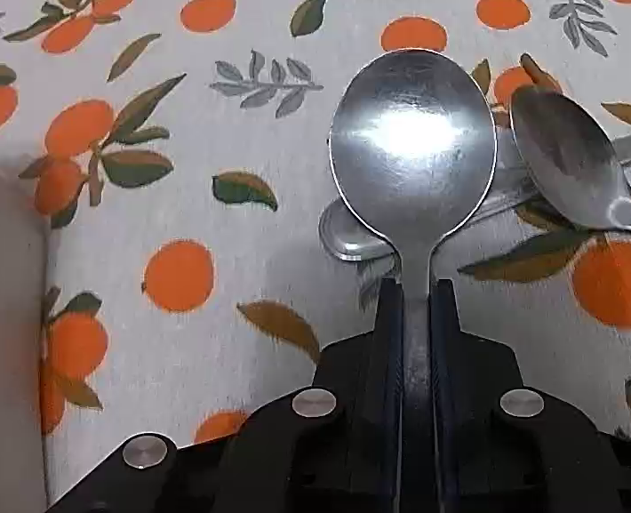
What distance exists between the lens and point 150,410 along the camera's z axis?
0.438 ft

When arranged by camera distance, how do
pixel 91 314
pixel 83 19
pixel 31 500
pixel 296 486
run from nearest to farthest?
pixel 296 486, pixel 31 500, pixel 91 314, pixel 83 19

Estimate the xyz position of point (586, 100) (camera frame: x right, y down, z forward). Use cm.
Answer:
(8.2, -4.6, 14.8)

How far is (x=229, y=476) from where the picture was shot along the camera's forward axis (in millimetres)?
72

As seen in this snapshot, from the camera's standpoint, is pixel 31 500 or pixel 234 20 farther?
pixel 234 20

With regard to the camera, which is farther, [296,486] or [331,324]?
[331,324]

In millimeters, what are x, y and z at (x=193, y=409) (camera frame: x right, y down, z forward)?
(-31, 39, 132)

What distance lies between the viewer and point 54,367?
142mm

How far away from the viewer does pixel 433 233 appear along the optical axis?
0.429 ft

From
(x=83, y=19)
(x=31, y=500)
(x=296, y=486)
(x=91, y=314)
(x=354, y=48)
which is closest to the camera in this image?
(x=296, y=486)

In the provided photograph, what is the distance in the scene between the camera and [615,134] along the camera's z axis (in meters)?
0.141

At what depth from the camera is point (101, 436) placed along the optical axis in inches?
5.21

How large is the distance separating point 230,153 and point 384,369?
9.1 centimetres

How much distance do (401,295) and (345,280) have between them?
0.081 feet

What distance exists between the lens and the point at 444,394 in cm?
8.7

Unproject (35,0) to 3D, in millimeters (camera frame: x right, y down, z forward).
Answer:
(-139, -111, 214)

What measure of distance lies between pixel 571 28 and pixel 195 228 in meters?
0.139

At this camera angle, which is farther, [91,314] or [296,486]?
[91,314]

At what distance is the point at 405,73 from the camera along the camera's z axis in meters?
0.133

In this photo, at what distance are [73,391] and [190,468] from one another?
7.4cm

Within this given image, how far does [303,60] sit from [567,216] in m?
0.098

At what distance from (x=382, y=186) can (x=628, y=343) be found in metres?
0.074

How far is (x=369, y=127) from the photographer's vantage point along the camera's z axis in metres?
0.133
